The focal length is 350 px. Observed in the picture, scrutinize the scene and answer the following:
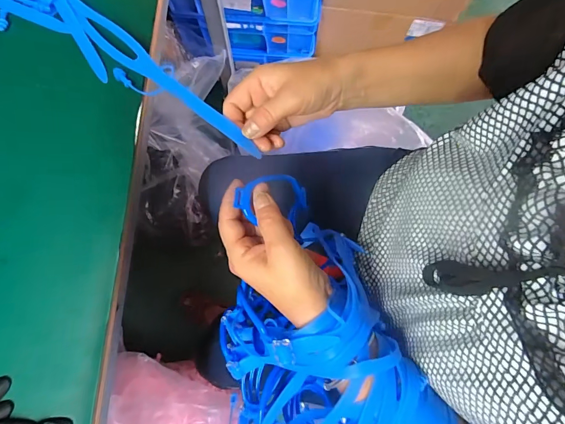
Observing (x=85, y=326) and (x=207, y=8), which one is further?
(x=207, y=8)

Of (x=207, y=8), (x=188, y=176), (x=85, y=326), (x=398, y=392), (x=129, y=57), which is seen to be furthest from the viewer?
(x=188, y=176)

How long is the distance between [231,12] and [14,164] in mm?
720

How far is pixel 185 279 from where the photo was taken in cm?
101.1

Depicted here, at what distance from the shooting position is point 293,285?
26.5cm

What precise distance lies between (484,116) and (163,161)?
0.82 metres

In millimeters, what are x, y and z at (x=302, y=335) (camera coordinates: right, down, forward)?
(15, 95, 270)

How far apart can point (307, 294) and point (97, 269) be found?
20.4cm

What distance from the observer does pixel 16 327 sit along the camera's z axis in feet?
1.03

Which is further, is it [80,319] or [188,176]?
[188,176]

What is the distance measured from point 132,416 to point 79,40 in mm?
660

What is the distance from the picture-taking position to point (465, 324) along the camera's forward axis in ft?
0.85

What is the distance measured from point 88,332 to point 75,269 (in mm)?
60

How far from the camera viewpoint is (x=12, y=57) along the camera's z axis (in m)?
0.36

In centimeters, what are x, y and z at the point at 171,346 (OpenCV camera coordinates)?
(-30.0, 36.3, 93.6)

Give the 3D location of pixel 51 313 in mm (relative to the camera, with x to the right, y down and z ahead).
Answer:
(-214, 94, 317)

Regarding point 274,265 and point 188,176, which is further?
point 188,176

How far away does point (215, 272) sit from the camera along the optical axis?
1.04 metres

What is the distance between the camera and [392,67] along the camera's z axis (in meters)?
0.33

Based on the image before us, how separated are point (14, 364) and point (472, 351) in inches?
14.92

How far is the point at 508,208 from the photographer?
0.23m

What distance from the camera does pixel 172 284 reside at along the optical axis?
993mm

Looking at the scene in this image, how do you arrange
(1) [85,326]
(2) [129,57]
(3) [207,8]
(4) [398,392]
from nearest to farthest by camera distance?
(4) [398,392] < (1) [85,326] < (2) [129,57] < (3) [207,8]
